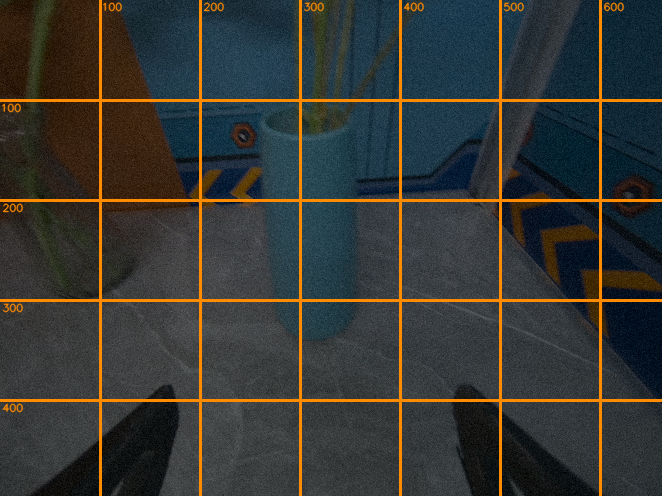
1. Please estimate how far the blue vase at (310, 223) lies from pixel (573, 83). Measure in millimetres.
Approximately 429 mm.
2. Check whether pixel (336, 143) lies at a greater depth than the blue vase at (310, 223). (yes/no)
No.
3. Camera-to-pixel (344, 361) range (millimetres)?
I'd estimate 300 mm.
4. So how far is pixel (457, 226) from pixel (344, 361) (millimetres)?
roughly 291 mm
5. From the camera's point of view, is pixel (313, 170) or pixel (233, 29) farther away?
Pixel (233, 29) sits farther back.
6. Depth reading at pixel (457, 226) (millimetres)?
The camera is 465 mm from pixel (457, 226).
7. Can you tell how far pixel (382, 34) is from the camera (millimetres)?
Close to 409 mm.
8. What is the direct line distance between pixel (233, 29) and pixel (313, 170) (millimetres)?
Roughly 330 mm in a straight line.
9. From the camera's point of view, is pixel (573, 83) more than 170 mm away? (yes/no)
Yes.
